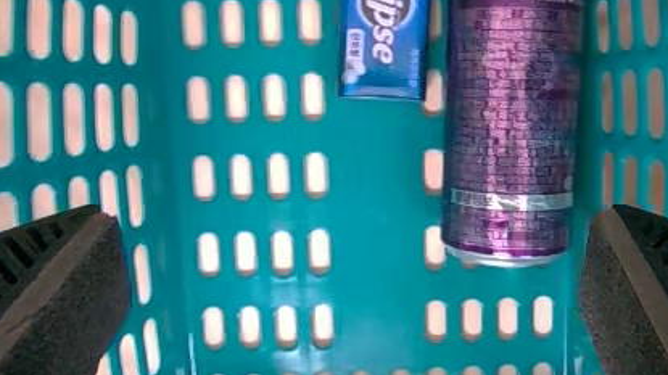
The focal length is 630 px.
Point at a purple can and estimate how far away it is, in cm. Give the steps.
Pixel: (515, 66)
Edges: (446, 61), (580, 65)
Span in the image = √((580 − 446)² + (65 − 61)²) = 134 px
Actual span ≈ 5.4 cm
Depth = focal length × actual span ÷ span in the image = 630 × 5.4 ÷ 134 = 25.4 cm
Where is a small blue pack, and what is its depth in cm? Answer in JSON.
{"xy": [388, 12], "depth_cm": 27.3}
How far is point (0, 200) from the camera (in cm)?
19.3
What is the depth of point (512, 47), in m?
0.246
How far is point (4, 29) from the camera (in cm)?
19.6
